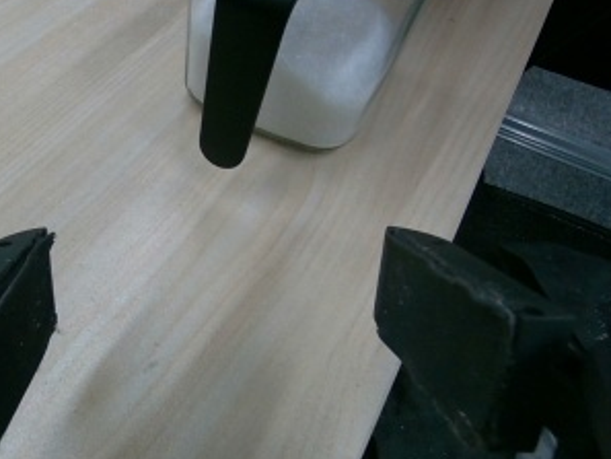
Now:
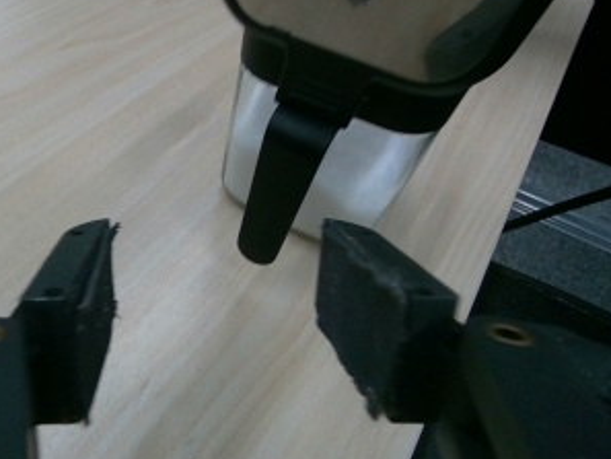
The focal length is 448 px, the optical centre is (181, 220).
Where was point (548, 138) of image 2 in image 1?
[544, 64]
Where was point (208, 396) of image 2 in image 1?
[173, 315]
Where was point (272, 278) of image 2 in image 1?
[244, 187]
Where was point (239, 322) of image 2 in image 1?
[207, 236]
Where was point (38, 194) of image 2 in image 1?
out of view
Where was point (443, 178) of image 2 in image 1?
[435, 75]
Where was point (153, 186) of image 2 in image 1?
[109, 97]
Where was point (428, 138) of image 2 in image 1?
out of view
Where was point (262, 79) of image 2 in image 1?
out of view
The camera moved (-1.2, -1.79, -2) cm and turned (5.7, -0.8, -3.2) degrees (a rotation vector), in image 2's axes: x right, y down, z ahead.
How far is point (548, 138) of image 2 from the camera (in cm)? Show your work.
In image 1: (544, 64)
Lens distortion: small
With the camera's turn undone = (544, 64) rotated by (-5.7, 0.8, 3.2) degrees = (551, 131)
Shift in y = 131 - 138 = -7 px, too small to triangulate
Depth by eye: about 97.0 cm
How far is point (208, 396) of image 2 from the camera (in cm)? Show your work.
In image 1: (173, 315)
Lens distortion: small
With the camera's turn undone = (173, 315) rotated by (-5.7, 0.8, 3.2) degrees = (172, 362)
Shift in x = 172 - 208 = -36 px
Pixels from centre = 172 - 181 = -9 px
Depth = (focal length * move right - pixels from centre * move ahead) / shift = (448 * (-1.2) - (-9) * (-2)) / (-36) = (-537.6 - 18) / (-36) = -555.6 / (-36) = 15.4 cm
